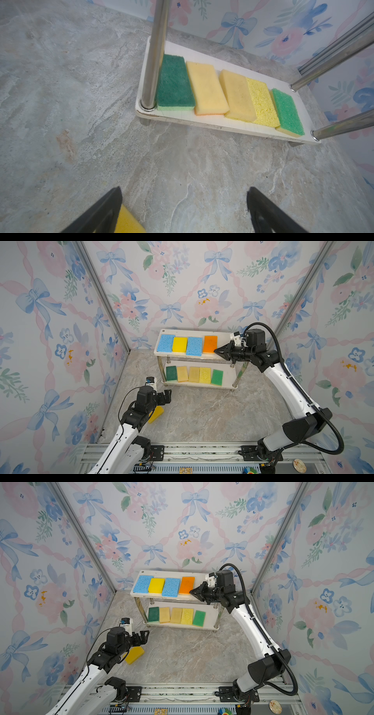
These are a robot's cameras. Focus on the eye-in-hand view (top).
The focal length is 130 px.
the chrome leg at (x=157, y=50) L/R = Left
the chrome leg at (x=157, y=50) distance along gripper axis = 8.4 centimetres
